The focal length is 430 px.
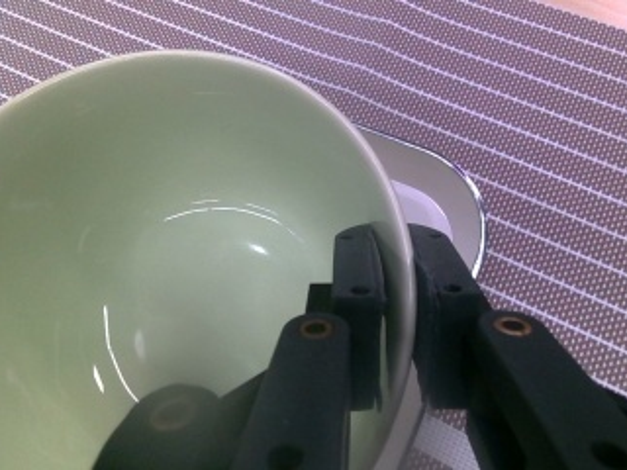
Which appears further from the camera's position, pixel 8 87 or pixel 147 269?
pixel 8 87

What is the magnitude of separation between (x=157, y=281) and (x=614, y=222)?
165 mm

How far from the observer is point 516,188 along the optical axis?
6.11 inches

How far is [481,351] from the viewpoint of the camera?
2.58 inches

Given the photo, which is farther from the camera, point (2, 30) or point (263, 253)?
point (2, 30)

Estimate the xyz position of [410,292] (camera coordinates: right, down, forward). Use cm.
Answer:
(1.9, 1.1, 8.1)

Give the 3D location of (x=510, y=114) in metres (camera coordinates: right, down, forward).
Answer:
(0.079, -0.048, 0.164)

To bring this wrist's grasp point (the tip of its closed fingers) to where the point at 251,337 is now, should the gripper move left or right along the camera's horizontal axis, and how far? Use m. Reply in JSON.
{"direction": "left", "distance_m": 0.039}

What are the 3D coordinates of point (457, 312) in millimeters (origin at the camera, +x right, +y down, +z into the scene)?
(26, 14, 74)

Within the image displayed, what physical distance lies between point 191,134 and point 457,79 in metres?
0.113

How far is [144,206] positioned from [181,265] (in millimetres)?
25

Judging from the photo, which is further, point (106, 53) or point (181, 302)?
point (106, 53)

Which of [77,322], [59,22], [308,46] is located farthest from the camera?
[59,22]

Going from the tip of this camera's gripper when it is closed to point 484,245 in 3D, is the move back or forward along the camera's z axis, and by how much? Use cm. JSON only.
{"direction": "forward", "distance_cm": 3.7}

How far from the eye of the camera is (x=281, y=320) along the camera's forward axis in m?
0.147

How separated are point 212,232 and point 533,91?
13.9cm

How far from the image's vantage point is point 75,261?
0.426ft

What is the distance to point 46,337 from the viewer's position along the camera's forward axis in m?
0.118

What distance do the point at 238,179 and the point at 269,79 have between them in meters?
0.054

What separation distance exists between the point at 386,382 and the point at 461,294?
2.1cm

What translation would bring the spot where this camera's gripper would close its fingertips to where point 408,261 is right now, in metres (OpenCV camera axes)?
(0.000, -0.001, -0.028)

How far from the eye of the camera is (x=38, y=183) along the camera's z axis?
0.105m

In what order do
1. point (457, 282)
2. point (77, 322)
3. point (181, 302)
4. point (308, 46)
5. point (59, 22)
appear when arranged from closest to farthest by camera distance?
point (457, 282) < point (77, 322) < point (181, 302) < point (308, 46) < point (59, 22)

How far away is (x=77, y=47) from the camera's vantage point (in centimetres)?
20.6

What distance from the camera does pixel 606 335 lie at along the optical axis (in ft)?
0.446

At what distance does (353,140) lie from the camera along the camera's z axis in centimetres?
8.7

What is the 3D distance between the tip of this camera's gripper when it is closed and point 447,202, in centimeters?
5.3
